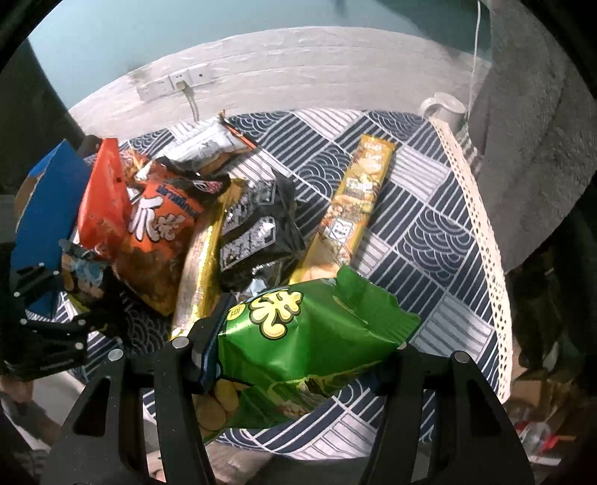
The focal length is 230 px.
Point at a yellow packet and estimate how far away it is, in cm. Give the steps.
Pixel: (340, 231)
Edge pixels: (329, 207), (366, 226)
Apparent span = √((366 − 329)² + (226 − 207)²) = 42 px
Actual span ≈ 3.9 cm
Depth = focal length × actual span ÷ apparent span = 230 × 3.9 ÷ 42 = 21.4 cm
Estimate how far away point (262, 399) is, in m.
0.076
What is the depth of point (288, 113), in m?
0.297
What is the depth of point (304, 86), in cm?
67.6
